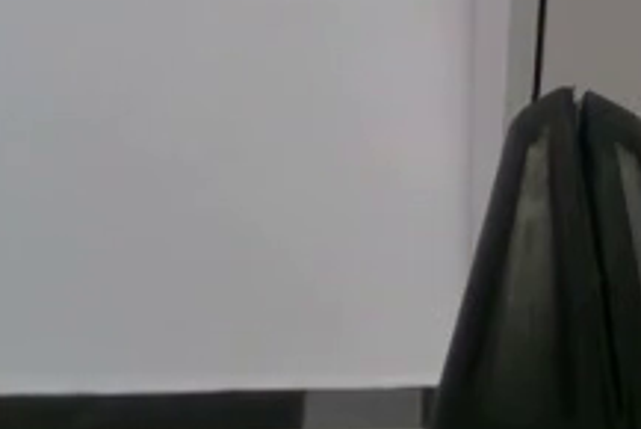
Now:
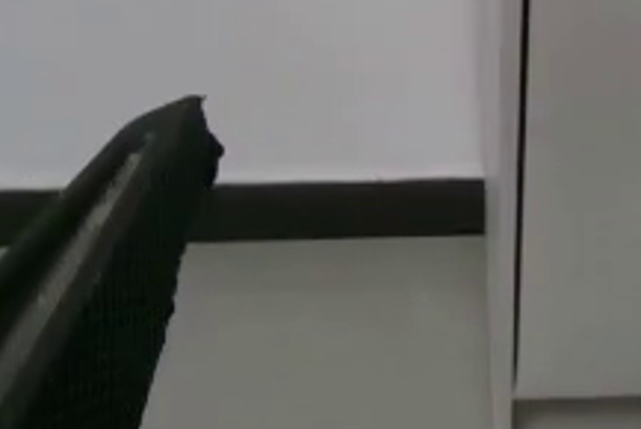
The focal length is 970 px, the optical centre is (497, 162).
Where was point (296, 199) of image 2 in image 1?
[297, 397]
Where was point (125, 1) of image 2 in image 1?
[147, 256]
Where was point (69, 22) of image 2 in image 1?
[95, 271]
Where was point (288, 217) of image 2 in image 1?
[288, 410]
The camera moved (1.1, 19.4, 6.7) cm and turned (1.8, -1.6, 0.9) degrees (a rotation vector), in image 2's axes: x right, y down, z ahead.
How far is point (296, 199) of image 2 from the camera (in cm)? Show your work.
Match in image 1: (297, 397)
Lens distortion: small
Corrected for the turn = (297, 397) rotated by (-1.8, 1.6, -0.9) degrees = (328, 431)
Disparity in y = 431 - 199 = 232 px
Pixels from centre = 431 - 162 = 269 px
Depth = (focal length · move down - pixels from centre · move ahead) / disparity = (970 · 19.4 - 269 · 6.7) / 232 = (18818 - 1802.3) / 232 = 17015.7 / 232 = 73.3 cm
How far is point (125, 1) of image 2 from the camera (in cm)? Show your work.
Match in image 1: (147, 256)
Lens distortion: small
Corrected for the turn = (147, 256) rotated by (-1.8, 1.6, -0.9) degrees = (178, 291)
Disparity in y = 291 - 1 = 290 px
Pixels from centre = 291 - 162 = 129 px
Depth = (focal length · move down - pixels from centre · move ahead) / disparity = (970 · 19.4 - 129 · 6.7) / 290 = (18818 - 864.3) / 290 = 17953.7 / 290 = 61.9 cm
